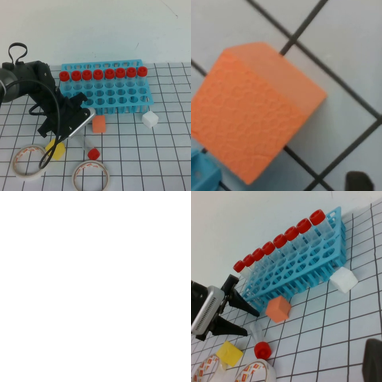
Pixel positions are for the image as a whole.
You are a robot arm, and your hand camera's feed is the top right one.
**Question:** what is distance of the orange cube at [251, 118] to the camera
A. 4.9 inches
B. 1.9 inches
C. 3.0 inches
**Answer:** A

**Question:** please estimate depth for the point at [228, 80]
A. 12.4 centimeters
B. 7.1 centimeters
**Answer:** A

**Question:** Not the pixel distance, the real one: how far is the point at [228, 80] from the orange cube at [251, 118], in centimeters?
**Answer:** 1.6 centimeters

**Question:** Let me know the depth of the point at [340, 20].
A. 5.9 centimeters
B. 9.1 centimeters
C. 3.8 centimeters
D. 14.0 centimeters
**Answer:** D

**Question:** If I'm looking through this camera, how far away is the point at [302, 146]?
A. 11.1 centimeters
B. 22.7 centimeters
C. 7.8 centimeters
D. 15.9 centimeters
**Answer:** D

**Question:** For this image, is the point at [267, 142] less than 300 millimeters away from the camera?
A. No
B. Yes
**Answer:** B

